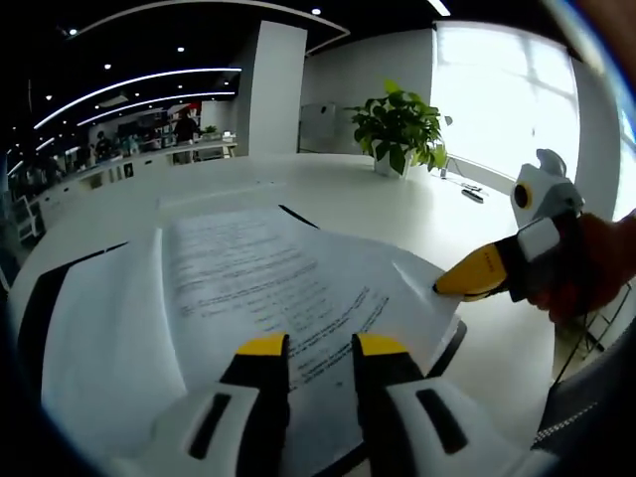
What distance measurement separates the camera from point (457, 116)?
1618mm

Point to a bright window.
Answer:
(497, 89)

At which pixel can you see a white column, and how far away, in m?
(275,89), 2.211 m

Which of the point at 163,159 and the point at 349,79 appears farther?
the point at 349,79

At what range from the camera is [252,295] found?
0.147 m

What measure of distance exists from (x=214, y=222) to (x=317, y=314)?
0.189 metres

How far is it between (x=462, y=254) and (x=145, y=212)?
0.546m

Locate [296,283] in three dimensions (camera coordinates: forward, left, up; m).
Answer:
(0.166, 0.020, -0.036)

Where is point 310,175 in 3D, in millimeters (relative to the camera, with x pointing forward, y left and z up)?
(582, 30, 182)

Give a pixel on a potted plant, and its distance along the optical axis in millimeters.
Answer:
(399, 128), 582 millimeters

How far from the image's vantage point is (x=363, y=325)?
0.132 m

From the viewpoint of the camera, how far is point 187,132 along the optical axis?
3.267m

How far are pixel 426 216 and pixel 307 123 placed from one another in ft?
11.198

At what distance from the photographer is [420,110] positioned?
1.881 feet

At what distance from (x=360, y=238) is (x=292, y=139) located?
2.902 m

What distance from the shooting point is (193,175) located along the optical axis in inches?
21.76

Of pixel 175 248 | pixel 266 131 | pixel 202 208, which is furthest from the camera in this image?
pixel 266 131

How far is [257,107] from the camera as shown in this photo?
2.219m

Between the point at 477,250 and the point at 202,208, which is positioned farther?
the point at 202,208

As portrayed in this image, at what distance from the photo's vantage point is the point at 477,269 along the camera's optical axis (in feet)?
0.337
